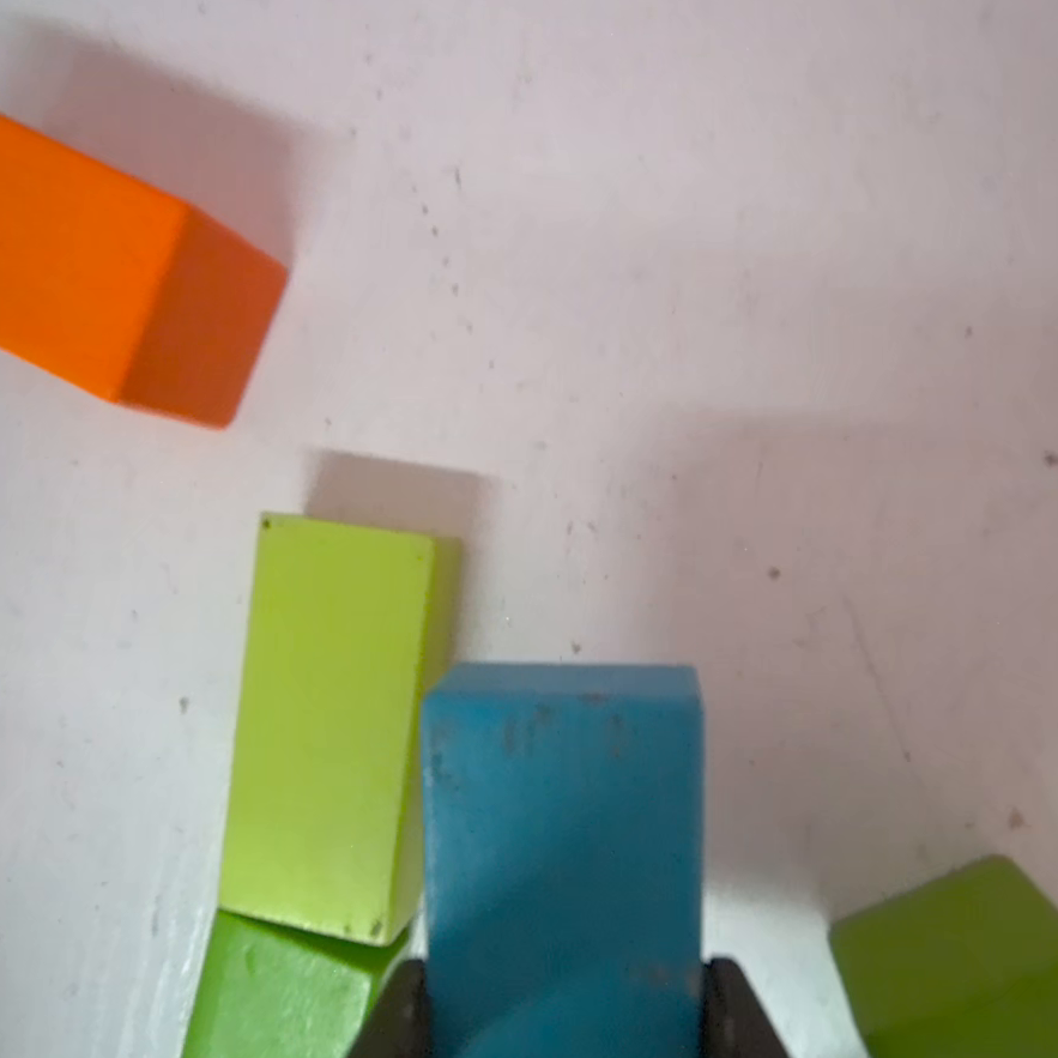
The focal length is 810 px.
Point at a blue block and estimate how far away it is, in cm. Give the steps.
Pixel: (560, 753)
Edges: (427, 962), (700, 962)
Span in pixels = 700 - 427 = 273 px
True span ≈ 2.8 cm
Depth = focal length · true span / span in pixels = 810 · 2.8 / 273 = 8.3 cm
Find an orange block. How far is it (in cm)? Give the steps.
Pixel: (72, 264)
Edges: (0, 346), (89, 158)
Span in pixels = √((89 - 0)² + (346 - 158)²) = 208 px
True span ≈ 2.8 cm
Depth = focal length · true span / span in pixels = 810 · 2.8 / 208 = 10.9 cm
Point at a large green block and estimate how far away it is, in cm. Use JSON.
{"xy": [288, 987], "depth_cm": 12.7}
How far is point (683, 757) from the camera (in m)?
0.08
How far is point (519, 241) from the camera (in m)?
0.13
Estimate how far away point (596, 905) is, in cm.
8.1
